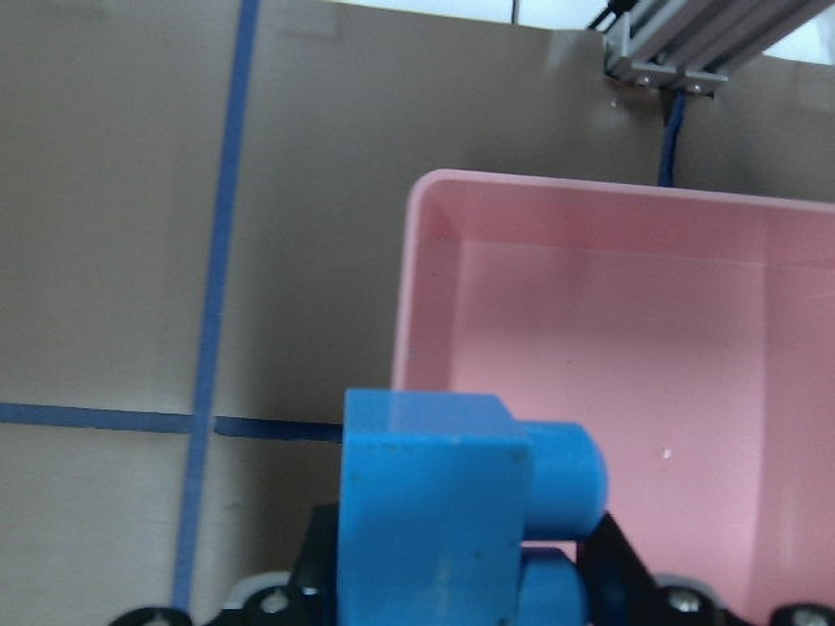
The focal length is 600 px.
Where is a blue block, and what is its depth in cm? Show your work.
Location: (436, 463)
Endpoints: (341, 507), (524, 514)
Apparent size = sqrt((524 - 341)^2 + (514 - 507)^2) = 183 px
Real size: about 3.4 cm
Depth = focal length * real size / apparent size = 600 * 3.4 / 183 = 11.1 cm
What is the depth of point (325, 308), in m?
0.331
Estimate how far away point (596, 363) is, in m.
0.341
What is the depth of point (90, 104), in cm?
32.3
